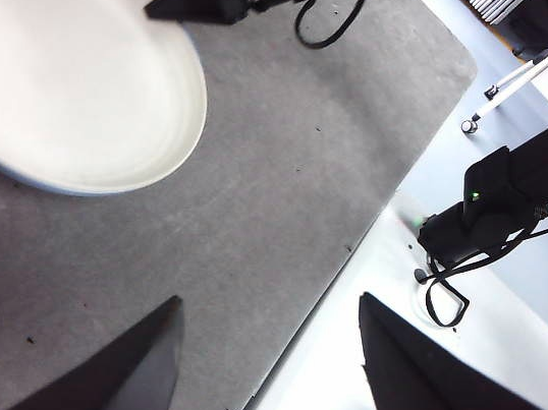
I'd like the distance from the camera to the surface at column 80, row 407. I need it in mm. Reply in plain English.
Looking through the camera, the surface at column 80, row 407 is about 73 mm away.

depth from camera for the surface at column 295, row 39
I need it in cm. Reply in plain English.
The surface at column 295, row 39 has a depth from the camera of 65.2 cm.

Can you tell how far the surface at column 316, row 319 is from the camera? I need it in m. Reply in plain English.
The surface at column 316, row 319 is at a depth of 0.454 m.

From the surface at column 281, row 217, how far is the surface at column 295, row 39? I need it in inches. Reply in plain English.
The distance from the surface at column 281, row 217 to the surface at column 295, row 39 is 11.7 in.

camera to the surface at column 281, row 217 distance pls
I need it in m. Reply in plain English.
The camera sees the surface at column 281, row 217 at a depth of 0.491 m.

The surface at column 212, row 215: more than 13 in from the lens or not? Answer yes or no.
yes

